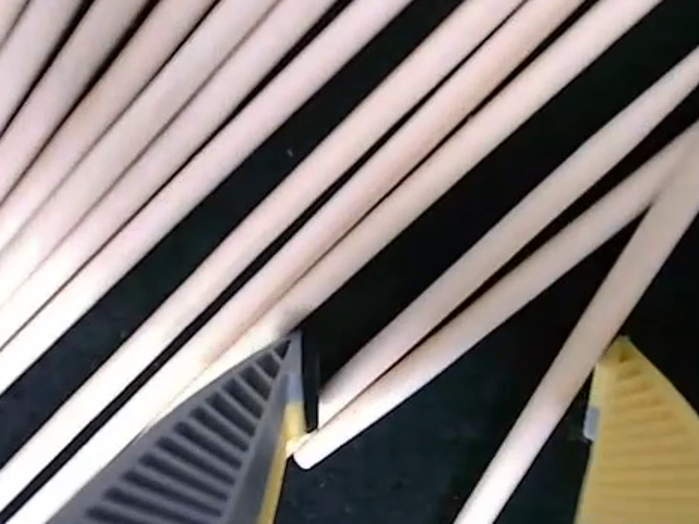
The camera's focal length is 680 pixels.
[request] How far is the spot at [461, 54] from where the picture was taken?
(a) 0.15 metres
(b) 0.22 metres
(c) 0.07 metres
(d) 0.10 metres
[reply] (d)
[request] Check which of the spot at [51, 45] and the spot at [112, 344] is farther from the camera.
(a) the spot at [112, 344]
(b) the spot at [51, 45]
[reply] (a)
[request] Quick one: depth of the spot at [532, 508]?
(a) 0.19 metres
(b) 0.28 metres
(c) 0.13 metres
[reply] (c)
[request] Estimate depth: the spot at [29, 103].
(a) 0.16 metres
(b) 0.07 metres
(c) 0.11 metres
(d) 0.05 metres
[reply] (c)
